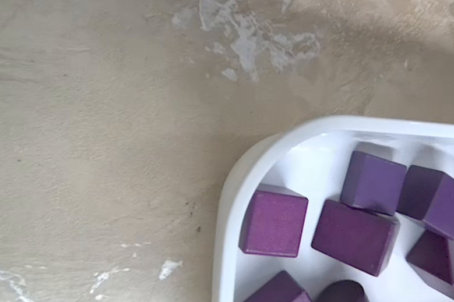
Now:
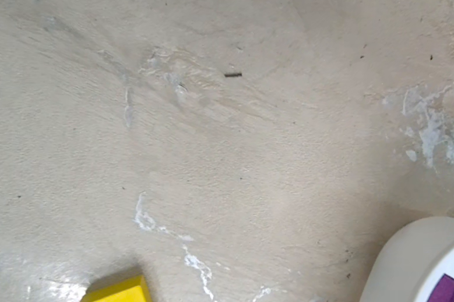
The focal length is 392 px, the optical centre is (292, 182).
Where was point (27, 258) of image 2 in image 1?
out of view
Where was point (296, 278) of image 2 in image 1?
[135, 252]
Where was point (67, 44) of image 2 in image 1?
out of view
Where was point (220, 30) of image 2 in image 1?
out of view
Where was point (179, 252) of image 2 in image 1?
out of view
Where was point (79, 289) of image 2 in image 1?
out of view
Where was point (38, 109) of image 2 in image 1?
out of view
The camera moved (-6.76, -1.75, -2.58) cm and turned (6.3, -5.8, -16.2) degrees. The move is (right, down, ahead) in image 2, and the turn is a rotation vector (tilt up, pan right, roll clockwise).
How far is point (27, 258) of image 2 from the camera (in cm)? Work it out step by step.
Same point in image 1: out of view, so can't triangulate
Depth ≈ 18.6 cm
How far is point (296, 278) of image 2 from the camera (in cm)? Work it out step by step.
Same point in image 1: (135, 252)
Lens distortion: small, but non-square pixels can throw off triangulation
Depth ≈ 21.9 cm
